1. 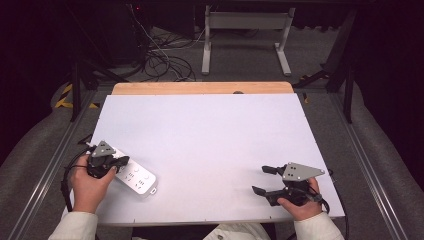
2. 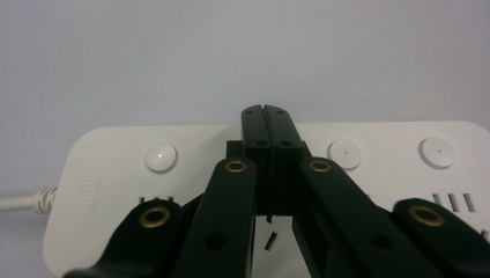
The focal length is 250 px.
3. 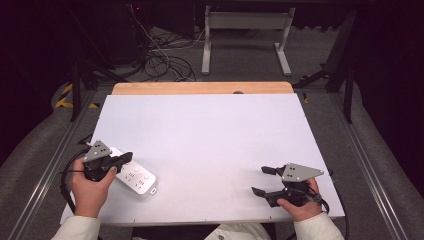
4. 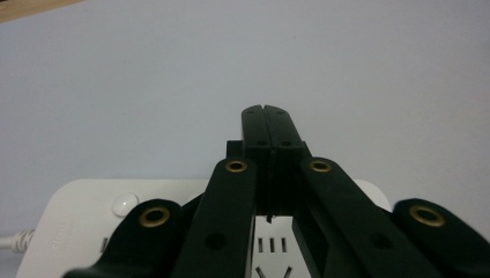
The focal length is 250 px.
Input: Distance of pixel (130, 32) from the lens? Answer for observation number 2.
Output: Roughly 192 millimetres.
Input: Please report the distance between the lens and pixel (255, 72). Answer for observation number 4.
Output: Roughly 262 millimetres.
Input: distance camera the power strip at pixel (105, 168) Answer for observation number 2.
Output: Roughly 115 millimetres.
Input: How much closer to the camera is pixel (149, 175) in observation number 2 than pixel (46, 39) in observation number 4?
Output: 167 millimetres.
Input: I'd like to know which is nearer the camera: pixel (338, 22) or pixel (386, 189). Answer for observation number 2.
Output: Pixel (386, 189).
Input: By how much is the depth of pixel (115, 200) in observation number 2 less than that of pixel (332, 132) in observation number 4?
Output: 111 millimetres.
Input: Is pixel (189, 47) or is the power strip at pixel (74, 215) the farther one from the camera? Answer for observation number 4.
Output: Pixel (189, 47).
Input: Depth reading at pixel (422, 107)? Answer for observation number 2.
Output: Roughly 162 millimetres.
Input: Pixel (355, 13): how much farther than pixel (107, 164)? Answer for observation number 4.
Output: Roughly 131 millimetres.
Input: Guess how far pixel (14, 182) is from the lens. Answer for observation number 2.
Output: Roughly 148 millimetres.
